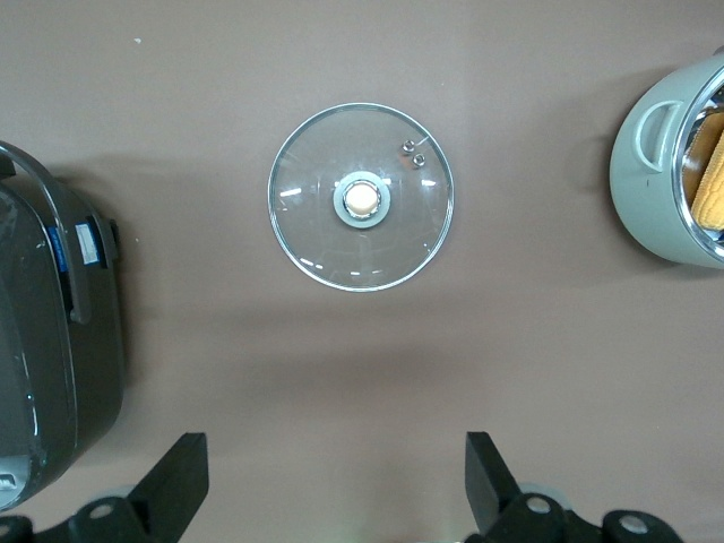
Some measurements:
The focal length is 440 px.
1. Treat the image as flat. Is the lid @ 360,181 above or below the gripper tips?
above
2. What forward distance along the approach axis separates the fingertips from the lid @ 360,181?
38 centimeters
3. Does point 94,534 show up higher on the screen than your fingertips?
no
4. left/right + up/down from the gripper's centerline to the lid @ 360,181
0 centimeters to the right / 14 centimeters up
